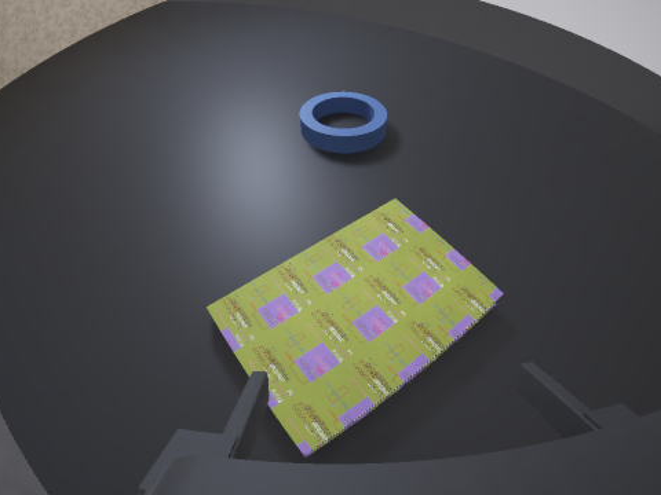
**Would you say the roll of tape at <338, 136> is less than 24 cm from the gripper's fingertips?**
No

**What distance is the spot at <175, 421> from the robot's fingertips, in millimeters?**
191 mm

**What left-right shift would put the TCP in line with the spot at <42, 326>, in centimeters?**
Left: 29.9 cm

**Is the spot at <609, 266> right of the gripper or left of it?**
Right

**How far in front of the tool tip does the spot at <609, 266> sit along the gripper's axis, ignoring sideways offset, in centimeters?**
19.2 cm

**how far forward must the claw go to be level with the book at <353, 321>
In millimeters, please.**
141 mm

